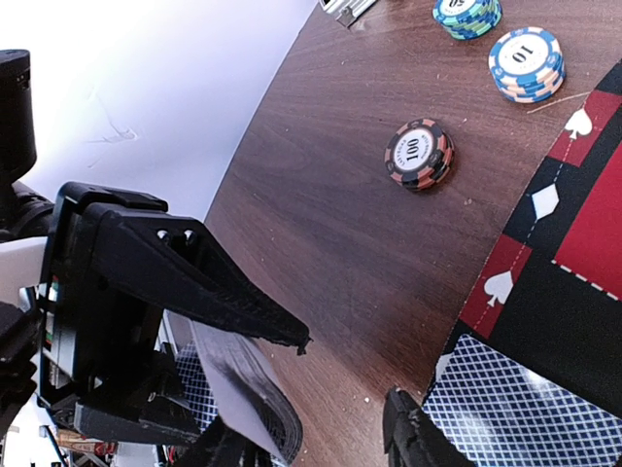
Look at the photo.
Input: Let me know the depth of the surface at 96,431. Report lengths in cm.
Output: 9.7
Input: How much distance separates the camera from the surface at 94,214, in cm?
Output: 9.1
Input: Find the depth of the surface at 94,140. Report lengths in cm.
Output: 36.8
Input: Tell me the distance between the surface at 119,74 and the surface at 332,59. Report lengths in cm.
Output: 28.3
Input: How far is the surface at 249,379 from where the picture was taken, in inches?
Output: 3.3
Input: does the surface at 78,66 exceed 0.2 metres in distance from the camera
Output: yep
